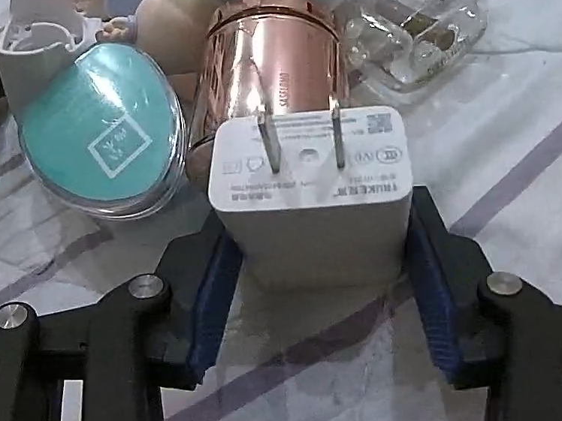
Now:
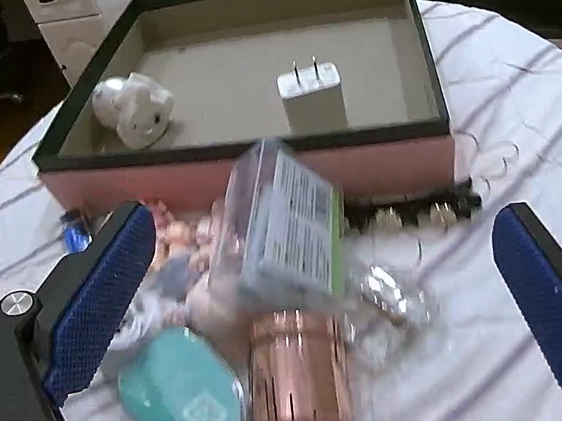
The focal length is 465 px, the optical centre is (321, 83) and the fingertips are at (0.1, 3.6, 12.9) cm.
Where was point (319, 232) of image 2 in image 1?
out of view
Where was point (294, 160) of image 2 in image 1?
out of view
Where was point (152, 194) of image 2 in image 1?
out of view
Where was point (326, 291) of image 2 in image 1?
out of view
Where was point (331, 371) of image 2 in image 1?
[323, 63]
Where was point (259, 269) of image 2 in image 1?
out of view
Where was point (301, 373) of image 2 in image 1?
[277, 57]
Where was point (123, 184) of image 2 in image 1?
out of view
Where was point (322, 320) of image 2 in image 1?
[316, 6]
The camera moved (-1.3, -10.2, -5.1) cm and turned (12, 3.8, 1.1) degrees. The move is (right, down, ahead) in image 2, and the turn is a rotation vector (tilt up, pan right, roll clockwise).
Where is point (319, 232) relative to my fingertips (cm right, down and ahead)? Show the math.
Match in image 1: out of view, so can't triangulate
Estimated depth ≈ 22.5 cm
Right of the camera ≈ -0.1 cm
Down from the camera ≈ 7.5 cm
From the fingertips = (right, down, depth) − fingertips = (-0.1, 7.5, 22.5) − (0.1, 3.6, 12.9) = (-0.2, 3.9, 9.6) cm
Between the fingers? no
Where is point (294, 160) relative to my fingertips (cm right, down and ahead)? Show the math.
Match in image 1: out of view, so can't triangulate
Estimated depth ≈ 24.5 cm
Right of the camera = (x − centre x) × depth ÷ focal length = (294 − 321) × 24.5 ÷ 465 = -1.4 cm
Down from the camera = (y − centre y) × depth ÷ focal length = (160 − 83) × 24.5 ÷ 465 = 4.1 cm
From the fingertips = (right, down, depth) − fingertips = (-1.4, 4.1, 24.5) − (0.1, 3.6, 12.9) = (-1.5, 0.5, 11.6) cm
Between the fingers? no
